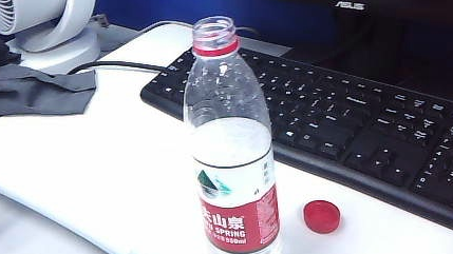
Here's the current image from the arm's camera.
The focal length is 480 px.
* **the round cap near (x=323, y=216) distance from the table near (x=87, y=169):** 11 inches
